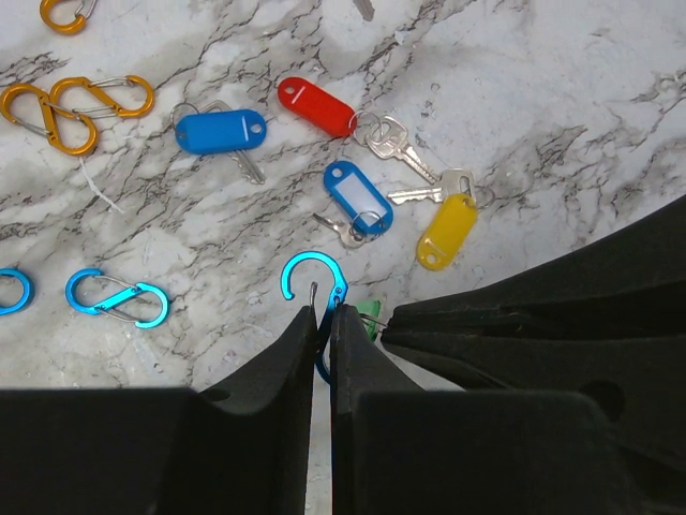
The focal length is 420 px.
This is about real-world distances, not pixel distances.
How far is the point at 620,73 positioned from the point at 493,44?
0.291 ft

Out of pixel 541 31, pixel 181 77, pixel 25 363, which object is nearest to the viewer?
pixel 25 363

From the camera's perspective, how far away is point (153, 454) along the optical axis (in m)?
0.030

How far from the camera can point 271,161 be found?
235mm

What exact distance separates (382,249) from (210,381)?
0.385ft

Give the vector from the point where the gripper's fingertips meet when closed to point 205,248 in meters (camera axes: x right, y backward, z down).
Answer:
(-0.069, -0.077, -0.026)

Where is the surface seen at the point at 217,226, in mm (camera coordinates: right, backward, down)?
(-71, -228, -20)

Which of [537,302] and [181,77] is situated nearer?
[537,302]

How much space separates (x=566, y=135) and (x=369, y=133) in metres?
0.127

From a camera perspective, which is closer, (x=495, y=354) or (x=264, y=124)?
(x=495, y=354)

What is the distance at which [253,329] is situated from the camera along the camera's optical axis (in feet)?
0.743

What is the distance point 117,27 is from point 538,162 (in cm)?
25.6

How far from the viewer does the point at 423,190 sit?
244 millimetres

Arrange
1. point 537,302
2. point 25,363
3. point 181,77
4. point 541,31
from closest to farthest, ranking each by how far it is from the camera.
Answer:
point 537,302
point 25,363
point 181,77
point 541,31

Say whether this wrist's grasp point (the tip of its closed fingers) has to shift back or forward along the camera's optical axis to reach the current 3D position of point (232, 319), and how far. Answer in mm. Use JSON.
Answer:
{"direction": "forward", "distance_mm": 76}

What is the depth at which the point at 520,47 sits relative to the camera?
0.864 feet

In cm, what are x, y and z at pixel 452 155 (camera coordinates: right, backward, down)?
(6.3, -25.1, -6.5)

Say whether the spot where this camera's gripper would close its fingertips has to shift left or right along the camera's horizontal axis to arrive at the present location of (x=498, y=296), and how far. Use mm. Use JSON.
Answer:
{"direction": "right", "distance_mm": 45}

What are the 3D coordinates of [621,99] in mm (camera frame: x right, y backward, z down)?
(179, -271, -107)

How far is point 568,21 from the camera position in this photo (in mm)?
270

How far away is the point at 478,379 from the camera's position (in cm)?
11.4

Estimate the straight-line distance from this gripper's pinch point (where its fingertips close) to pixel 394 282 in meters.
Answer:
0.097

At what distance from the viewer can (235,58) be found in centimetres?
23.7

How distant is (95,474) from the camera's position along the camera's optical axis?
0.097 feet

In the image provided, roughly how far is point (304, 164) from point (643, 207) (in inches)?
8.53

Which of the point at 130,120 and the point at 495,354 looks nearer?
the point at 495,354

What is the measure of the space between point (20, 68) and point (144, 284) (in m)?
0.134
